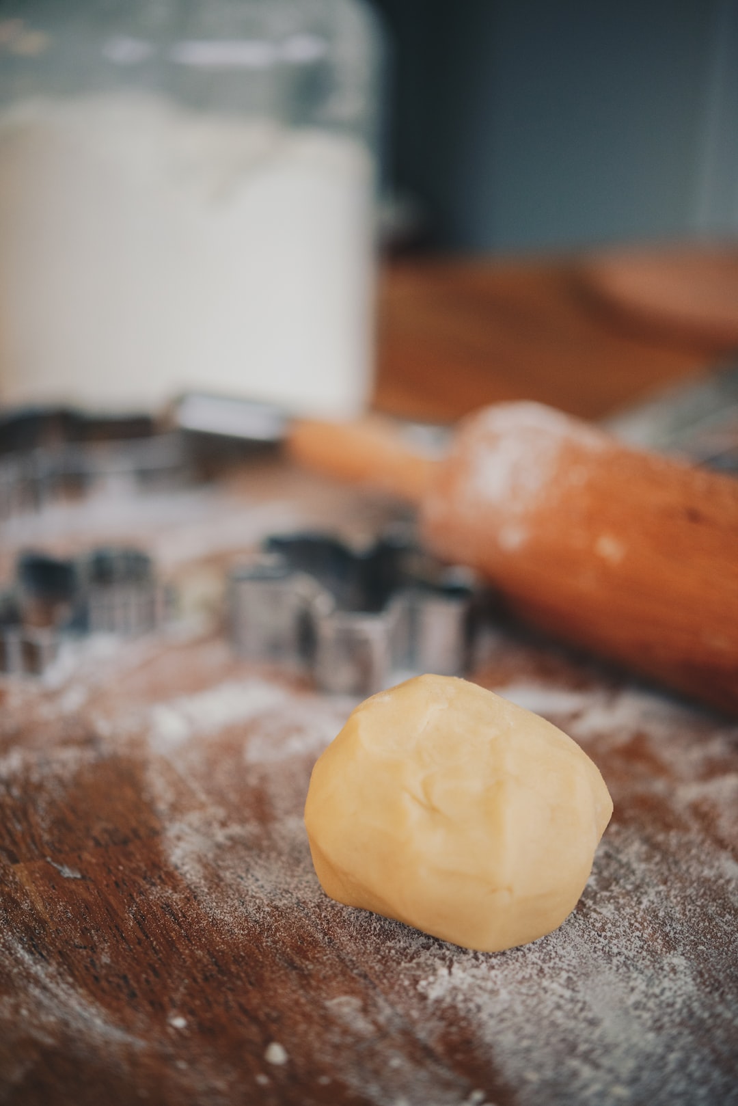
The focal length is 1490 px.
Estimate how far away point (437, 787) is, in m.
0.305
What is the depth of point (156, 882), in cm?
32.6
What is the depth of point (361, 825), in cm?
30.6
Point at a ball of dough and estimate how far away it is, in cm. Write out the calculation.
Pixel: (456, 815)
Endpoints: (314, 771), (593, 855)
Apparent span = √((593 - 314)² + (855 - 771)²) = 291 px
Real span ≈ 6.0 cm
Depth = focal length · real span / apparent span = 1490 · 6.0 / 291 = 30.7 cm
